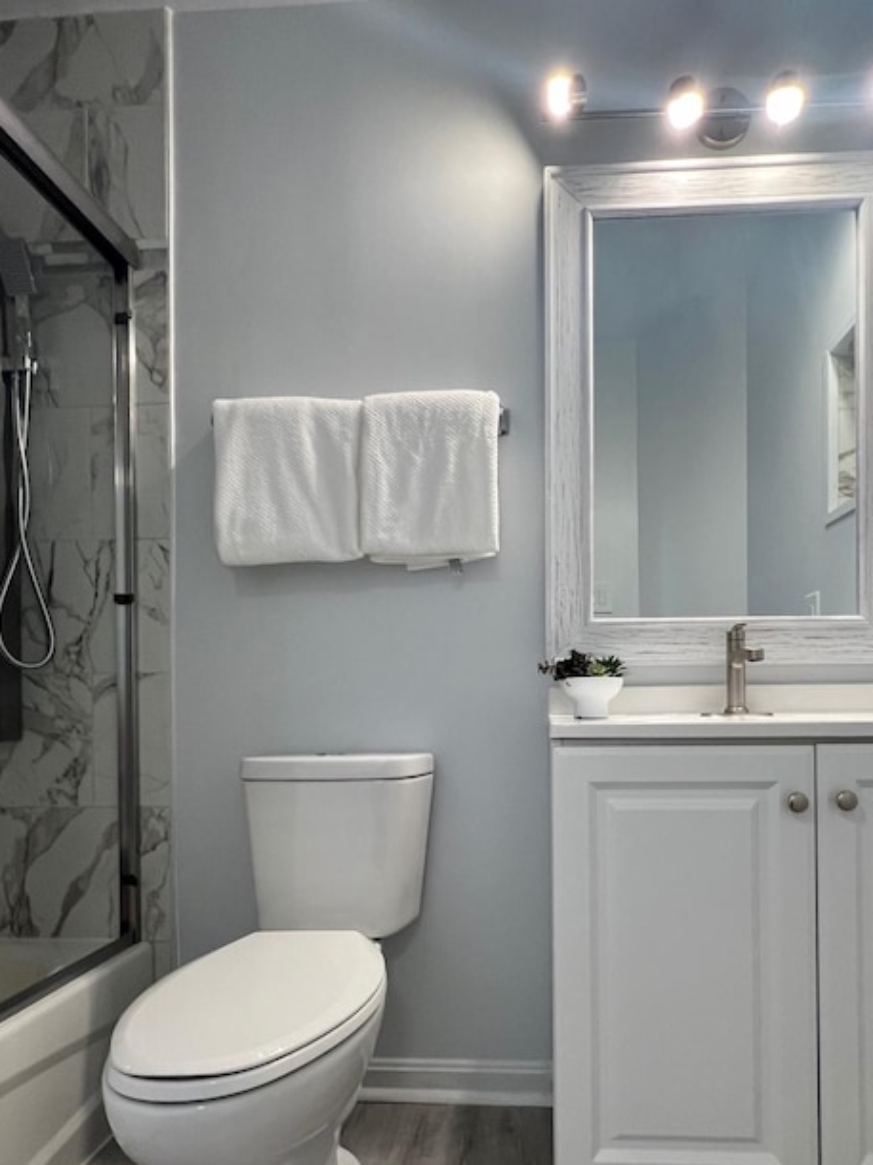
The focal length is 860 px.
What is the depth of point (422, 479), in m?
1.785
